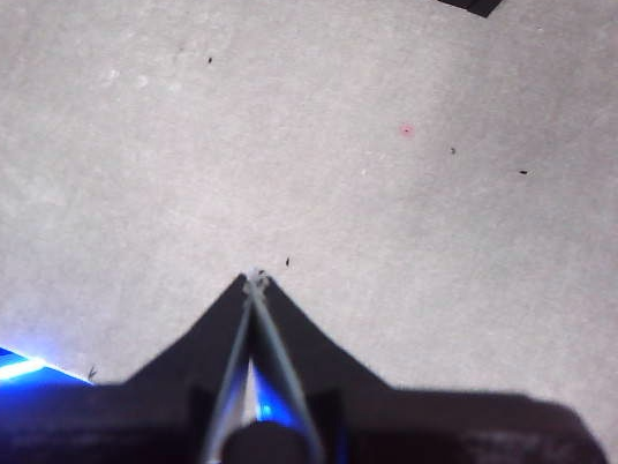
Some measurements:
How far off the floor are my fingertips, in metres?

The drop is 0.263 m.

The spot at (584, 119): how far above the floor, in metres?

Its height is 0.000 m.

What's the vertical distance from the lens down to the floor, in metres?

The camera is at 0.388 m.

